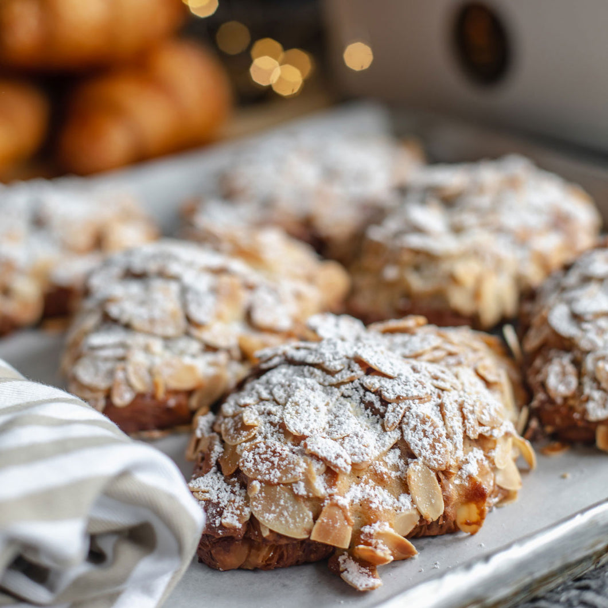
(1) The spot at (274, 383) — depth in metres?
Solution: 0.361 m.
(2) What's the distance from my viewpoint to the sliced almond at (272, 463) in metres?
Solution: 0.334 m.
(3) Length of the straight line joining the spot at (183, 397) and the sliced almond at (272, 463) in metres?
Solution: 0.074 m.
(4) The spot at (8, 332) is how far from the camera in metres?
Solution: 0.481 m.
